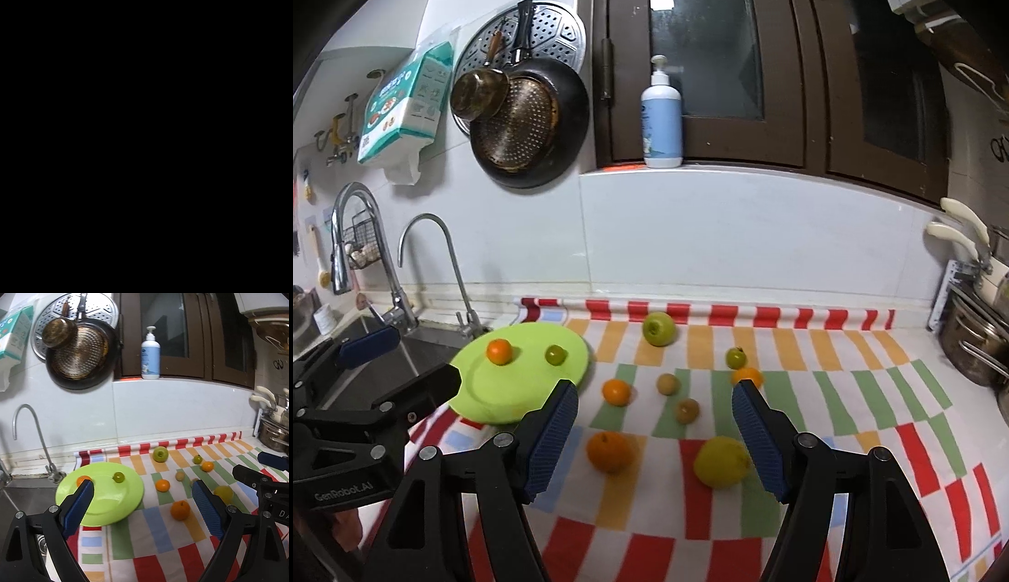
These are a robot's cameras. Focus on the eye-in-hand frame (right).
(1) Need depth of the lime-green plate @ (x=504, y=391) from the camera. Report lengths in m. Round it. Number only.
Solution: 0.32
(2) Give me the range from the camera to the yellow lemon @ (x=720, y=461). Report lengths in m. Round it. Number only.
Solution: 0.19
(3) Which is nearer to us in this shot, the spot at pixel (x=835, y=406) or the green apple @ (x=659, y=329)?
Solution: spot at pixel (x=835, y=406)
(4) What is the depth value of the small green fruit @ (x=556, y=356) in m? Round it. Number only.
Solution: 0.36
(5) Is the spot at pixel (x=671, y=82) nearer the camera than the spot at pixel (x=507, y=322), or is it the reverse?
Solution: spot at pixel (x=671, y=82)
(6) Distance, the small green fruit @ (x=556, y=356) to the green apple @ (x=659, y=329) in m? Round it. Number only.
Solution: 0.15
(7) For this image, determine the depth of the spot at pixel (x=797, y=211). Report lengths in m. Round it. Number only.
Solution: 0.38
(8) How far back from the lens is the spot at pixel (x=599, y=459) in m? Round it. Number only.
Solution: 0.22
